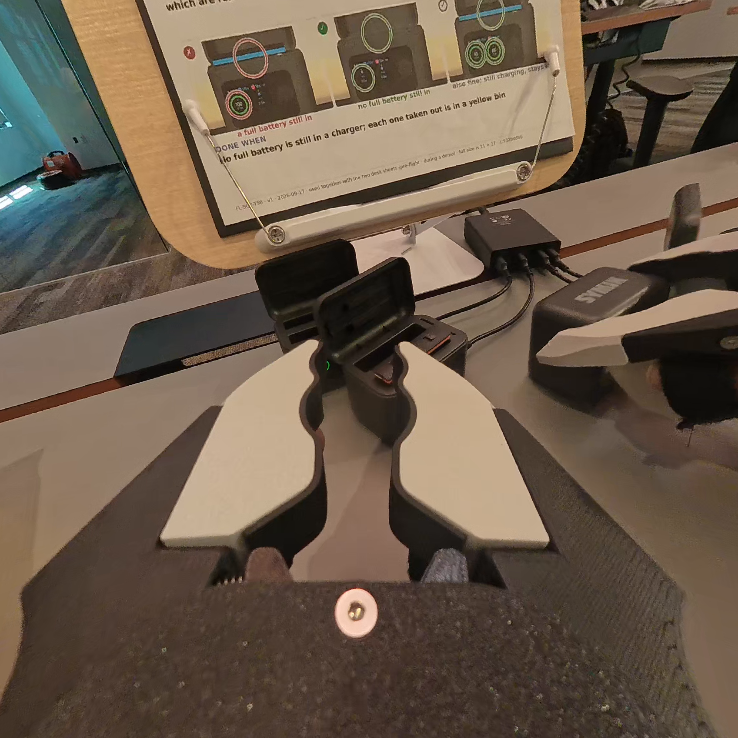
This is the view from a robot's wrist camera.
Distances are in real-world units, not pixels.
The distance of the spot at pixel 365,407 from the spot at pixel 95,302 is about 2444 millimeters.
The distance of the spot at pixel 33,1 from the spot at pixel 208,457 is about 6586 millimeters.
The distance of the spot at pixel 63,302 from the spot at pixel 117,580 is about 2748 millimeters.
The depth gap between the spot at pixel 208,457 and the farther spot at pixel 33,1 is 3708 millimeters.
